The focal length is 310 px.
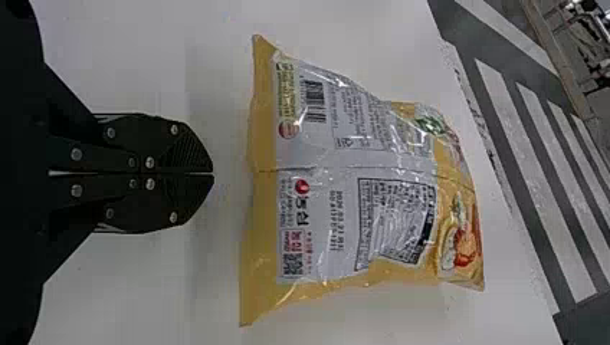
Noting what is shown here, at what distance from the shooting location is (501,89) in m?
3.137

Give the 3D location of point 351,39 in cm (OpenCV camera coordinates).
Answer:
(5.3, -16.7, 39.5)

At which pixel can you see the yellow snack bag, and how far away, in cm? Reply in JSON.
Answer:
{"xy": [360, 178], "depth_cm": 19.4}

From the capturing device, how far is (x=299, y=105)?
20.3 centimetres

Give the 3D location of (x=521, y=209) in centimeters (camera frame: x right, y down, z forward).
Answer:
(160.0, 28.8, 234.4)

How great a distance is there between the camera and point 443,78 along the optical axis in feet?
1.687

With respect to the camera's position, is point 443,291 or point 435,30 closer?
point 443,291

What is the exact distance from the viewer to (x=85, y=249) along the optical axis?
157 millimetres

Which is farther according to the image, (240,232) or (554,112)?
(554,112)

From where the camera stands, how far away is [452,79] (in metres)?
0.530

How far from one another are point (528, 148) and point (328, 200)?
136.26 inches

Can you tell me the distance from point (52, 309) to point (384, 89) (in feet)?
1.205

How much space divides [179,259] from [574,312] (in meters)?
2.959

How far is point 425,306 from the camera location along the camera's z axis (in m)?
0.286

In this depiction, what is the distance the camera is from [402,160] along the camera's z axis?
208 mm

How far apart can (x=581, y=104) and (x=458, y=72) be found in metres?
3.857

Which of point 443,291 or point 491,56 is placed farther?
point 491,56

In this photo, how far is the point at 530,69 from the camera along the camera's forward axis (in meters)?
4.222
